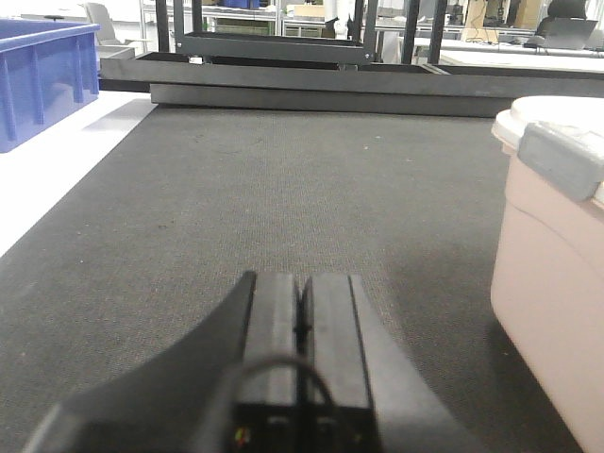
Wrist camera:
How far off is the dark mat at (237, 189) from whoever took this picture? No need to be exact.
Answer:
About 57 cm
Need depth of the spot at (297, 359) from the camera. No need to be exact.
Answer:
About 8 cm
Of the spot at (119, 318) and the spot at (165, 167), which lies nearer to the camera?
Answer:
The spot at (119, 318)
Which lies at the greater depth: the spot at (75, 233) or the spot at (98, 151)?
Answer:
The spot at (98, 151)
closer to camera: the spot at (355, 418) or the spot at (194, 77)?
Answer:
The spot at (355, 418)
